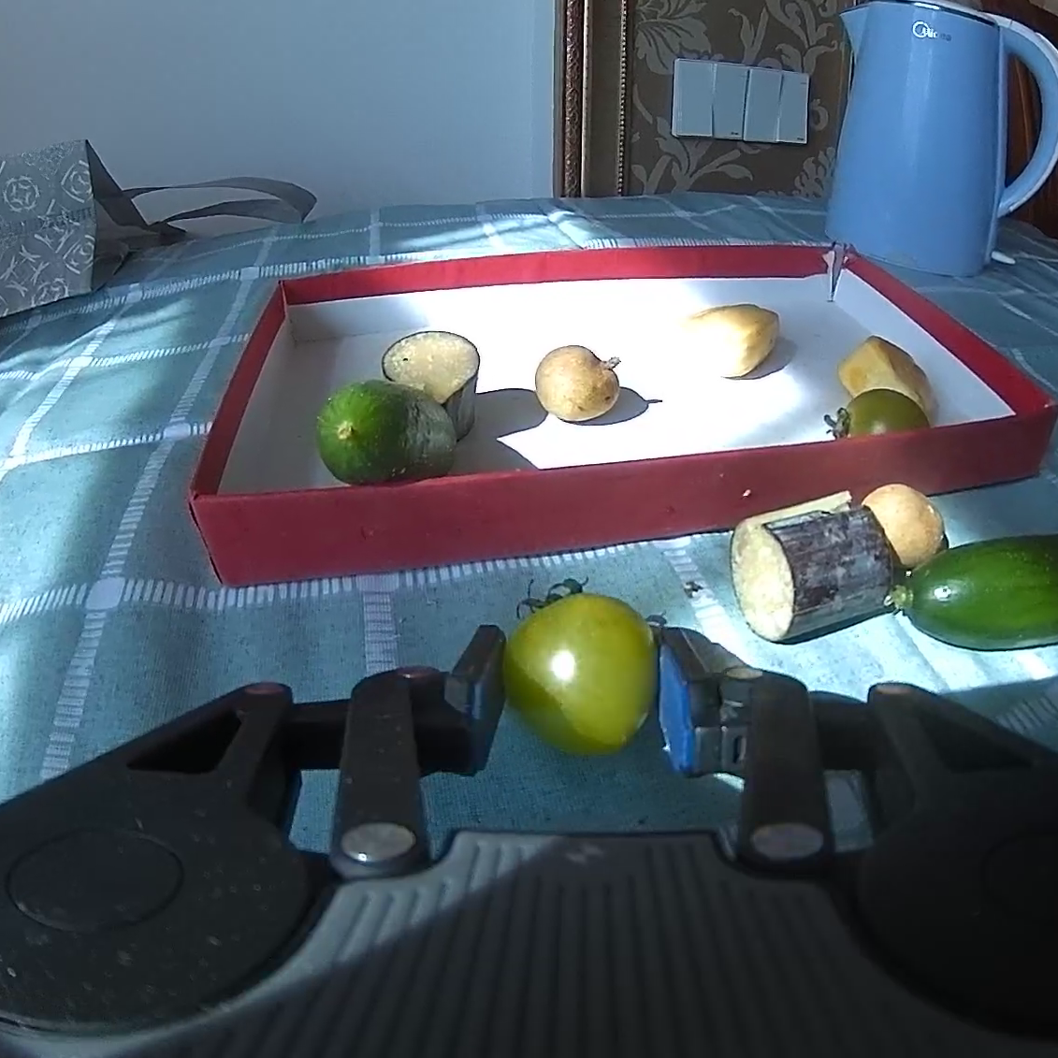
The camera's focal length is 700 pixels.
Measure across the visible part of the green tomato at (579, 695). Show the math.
Actual size ≈ 3.4 cm
Endpoints: (579, 592), (579, 755)
Size in the image = 755 − 592 = 163 px
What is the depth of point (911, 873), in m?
0.051
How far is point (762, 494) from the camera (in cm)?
21.3
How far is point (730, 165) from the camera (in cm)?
74.0
